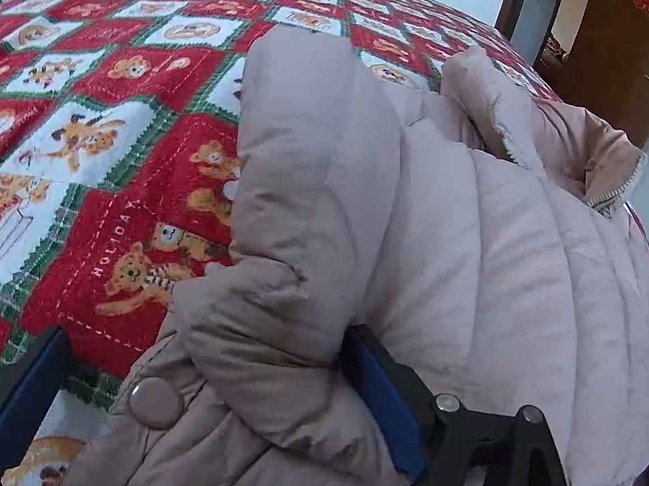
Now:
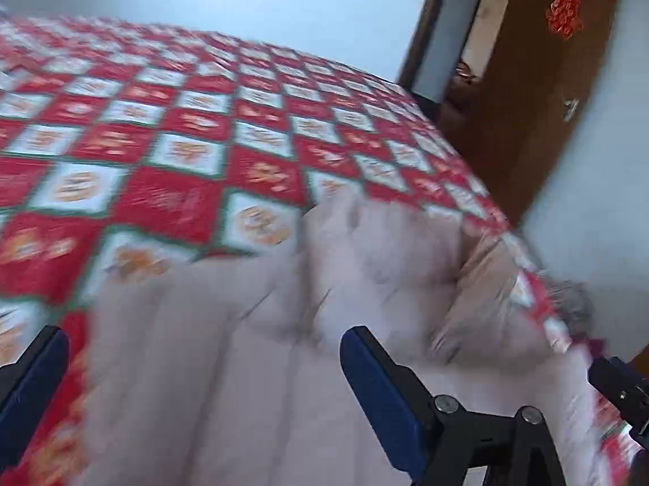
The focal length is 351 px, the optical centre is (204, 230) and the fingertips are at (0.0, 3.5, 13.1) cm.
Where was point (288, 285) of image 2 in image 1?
[439, 116]
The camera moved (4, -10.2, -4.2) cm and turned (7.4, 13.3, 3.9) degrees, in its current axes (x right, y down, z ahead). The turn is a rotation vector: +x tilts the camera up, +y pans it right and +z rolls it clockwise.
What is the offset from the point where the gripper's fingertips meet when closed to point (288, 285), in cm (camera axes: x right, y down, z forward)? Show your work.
Same point in image 1: (439, 116)
Lens distortion: too large to triangulate
Depth ≈ 26.5 cm
Right of the camera ≈ 6.5 cm
Down from the camera ≈ 4.3 cm
From the fingertips = (right, down, depth) - fingertips = (6.5, 4.3, 26.5) - (0.0, 3.5, 13.1) = (6.5, 0.8, 13.4) cm
If I closed now, would that point be between the fingertips? no
